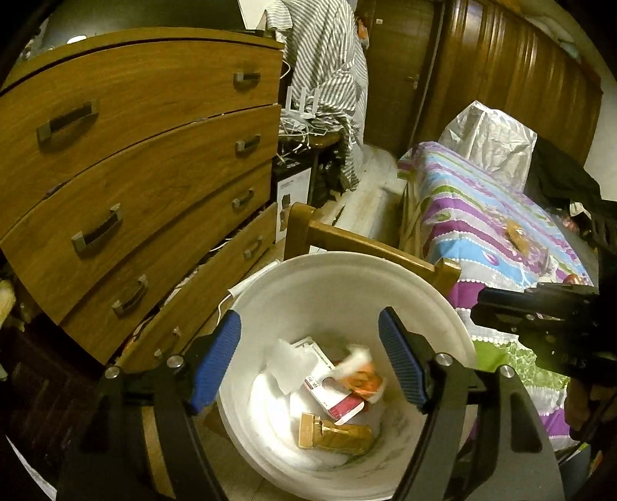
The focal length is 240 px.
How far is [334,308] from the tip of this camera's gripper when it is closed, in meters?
0.19

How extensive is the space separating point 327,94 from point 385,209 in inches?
30.97

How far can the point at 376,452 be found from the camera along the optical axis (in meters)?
0.23

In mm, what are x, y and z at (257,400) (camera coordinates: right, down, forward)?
(-70, 193, 268)

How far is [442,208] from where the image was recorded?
50.0 centimetres

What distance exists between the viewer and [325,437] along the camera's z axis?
244mm

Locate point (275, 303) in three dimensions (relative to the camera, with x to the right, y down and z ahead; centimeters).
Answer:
(-3.9, 5.3, 25.9)

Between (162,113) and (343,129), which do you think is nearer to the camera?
(162,113)

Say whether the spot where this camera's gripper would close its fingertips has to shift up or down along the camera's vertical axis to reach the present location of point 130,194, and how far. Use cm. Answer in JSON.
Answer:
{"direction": "up", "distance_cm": 14.0}

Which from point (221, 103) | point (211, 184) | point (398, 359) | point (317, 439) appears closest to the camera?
point (398, 359)

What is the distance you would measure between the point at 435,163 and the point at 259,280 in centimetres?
83.6

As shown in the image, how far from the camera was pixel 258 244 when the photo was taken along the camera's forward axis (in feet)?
2.87

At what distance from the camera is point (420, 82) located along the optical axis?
179.8cm

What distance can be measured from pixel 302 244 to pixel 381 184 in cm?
156.2

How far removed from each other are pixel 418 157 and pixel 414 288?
0.98m

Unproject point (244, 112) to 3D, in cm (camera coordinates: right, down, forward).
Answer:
(-16.9, -36.6, 51.0)

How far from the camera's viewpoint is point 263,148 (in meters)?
0.67

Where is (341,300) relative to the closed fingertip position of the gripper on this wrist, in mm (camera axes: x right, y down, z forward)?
(40, 23, 168)

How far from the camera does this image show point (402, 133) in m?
2.25

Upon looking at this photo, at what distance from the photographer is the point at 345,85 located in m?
1.03

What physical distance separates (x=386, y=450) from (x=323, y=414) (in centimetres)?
10.6

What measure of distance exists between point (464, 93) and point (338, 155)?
150.2 cm

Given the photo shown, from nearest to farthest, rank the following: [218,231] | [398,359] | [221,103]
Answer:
[398,359] → [221,103] → [218,231]

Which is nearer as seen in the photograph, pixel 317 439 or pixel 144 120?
pixel 317 439

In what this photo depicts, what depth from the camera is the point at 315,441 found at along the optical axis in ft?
0.79

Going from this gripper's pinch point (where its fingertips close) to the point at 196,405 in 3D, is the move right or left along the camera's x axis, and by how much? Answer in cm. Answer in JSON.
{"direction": "left", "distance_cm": 3.8}

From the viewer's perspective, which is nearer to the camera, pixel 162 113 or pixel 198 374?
pixel 198 374
